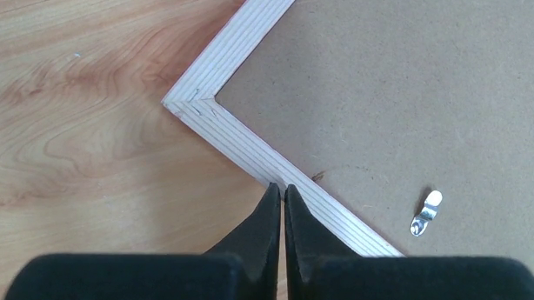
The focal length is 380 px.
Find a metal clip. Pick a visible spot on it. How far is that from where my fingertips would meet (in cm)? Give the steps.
Where the fingertips would meet: pixel (283, 189), depth ≈ 14.9 cm
Metal clip: pixel (433, 200), depth ≈ 18.2 cm
Ahead = object depth - fingertip depth = 18.2 - 14.9 = 3.3 cm
Right of the fingertips ≈ 7.3 cm
Down from the fingertips ≈ 0.9 cm
Straight-line distance = √(ahead² + right² + down²) = √(3.3² + 7.3² + 0.9²) = 8.1 cm
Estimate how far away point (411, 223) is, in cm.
18.1
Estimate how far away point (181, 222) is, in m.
0.162
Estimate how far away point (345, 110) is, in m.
0.170
